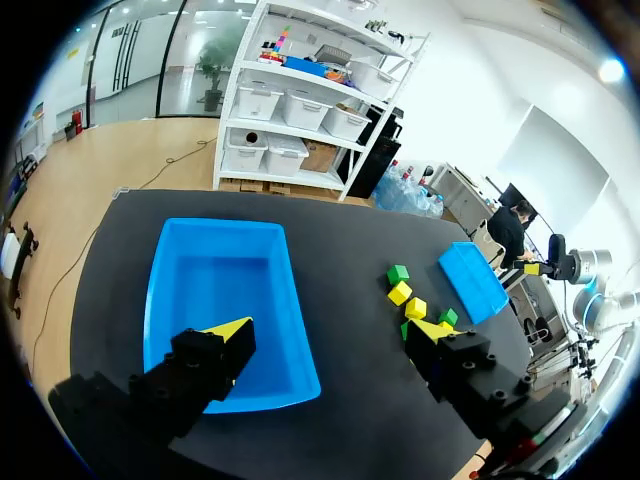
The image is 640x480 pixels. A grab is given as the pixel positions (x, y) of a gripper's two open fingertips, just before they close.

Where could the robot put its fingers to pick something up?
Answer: [[386, 291], [403, 306]]

